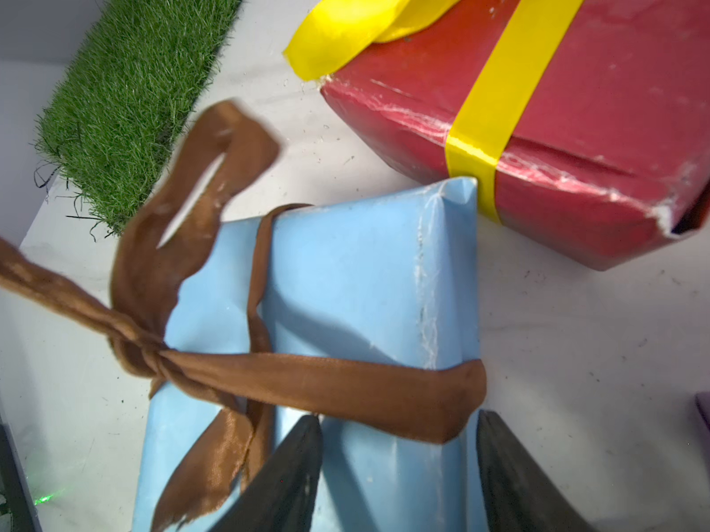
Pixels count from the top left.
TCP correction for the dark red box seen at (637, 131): right: 0.064 meters, then up: 0.081 meters
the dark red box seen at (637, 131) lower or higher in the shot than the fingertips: higher
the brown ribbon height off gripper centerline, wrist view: up: 0.016 meters
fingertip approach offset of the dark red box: 0.024 meters
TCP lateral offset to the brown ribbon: right: 0.006 meters
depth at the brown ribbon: 0.084 meters
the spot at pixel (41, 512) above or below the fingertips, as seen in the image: below
